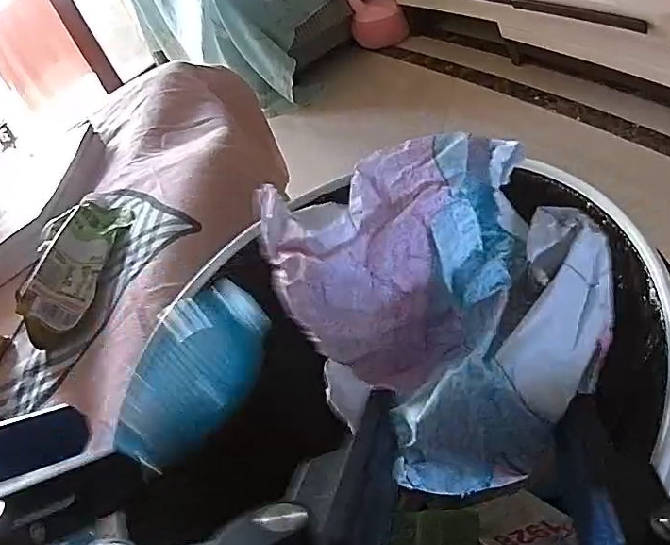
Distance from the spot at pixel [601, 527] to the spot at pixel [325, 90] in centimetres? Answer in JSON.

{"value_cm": 164.4}

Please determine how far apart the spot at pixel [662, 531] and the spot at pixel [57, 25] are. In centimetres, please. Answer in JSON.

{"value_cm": 386.6}

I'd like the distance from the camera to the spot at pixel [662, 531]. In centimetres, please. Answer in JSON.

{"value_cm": 6.4}

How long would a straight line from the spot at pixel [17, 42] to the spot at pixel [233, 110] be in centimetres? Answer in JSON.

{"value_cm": 341.6}

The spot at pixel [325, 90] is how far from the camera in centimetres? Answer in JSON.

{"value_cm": 161.6}

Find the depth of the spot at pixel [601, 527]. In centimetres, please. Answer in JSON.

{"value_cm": 7.0}

